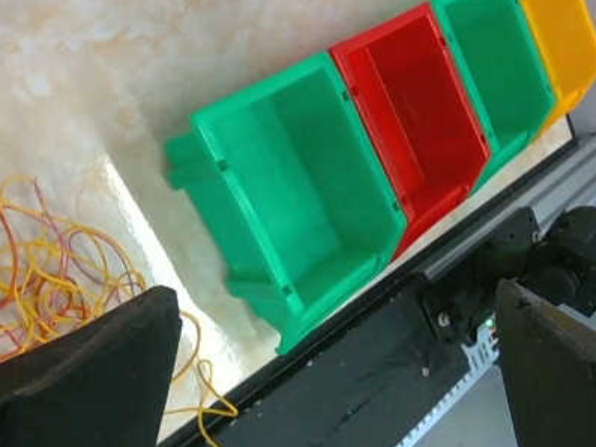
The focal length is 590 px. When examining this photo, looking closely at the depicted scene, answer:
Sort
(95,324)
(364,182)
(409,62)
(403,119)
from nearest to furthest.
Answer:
(95,324)
(364,182)
(409,62)
(403,119)

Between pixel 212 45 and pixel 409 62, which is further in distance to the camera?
pixel 409 62

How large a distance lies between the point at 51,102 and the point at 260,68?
0.531 ft

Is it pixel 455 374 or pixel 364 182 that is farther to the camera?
pixel 455 374

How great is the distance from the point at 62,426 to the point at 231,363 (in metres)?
0.36

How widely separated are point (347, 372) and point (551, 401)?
0.40 metres

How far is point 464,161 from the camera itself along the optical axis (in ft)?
1.69

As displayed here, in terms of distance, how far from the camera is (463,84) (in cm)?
48.6

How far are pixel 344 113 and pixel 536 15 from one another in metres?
0.36

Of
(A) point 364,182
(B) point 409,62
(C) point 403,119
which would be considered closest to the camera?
(A) point 364,182

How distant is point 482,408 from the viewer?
583mm

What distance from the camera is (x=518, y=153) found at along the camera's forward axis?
23.66 inches

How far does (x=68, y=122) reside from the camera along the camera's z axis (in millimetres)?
386

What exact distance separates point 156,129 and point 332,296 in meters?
0.17

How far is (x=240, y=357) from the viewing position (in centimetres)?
44.3

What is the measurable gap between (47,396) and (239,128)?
0.38 meters

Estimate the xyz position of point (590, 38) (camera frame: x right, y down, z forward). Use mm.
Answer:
(318, -202, 617)

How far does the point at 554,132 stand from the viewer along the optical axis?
27.41 inches

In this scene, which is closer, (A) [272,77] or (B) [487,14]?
(A) [272,77]

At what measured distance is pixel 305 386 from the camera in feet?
1.54

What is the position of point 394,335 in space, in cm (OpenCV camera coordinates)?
(8.7, 10.1, 52.6)

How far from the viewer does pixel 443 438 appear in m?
0.55

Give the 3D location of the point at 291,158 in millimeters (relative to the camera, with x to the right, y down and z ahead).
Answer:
(-4, -53, 477)
